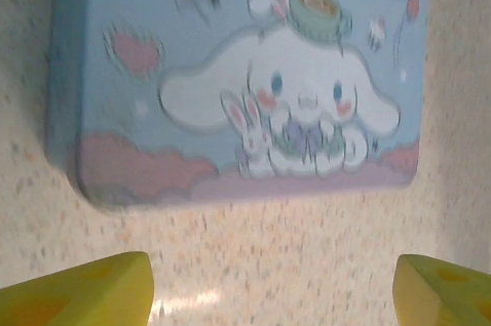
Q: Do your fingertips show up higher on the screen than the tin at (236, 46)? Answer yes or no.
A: No.
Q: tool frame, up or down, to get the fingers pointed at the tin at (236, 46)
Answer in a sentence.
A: In the gripper's frame, pointing straight at the tin at (236, 46) requires the gripper to move up.
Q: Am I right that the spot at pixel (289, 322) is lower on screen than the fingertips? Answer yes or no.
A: Yes.
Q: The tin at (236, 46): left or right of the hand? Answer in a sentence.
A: Measured against the claw, the tin at (236, 46) lies left.
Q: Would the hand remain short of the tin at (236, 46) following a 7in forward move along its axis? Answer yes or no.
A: no
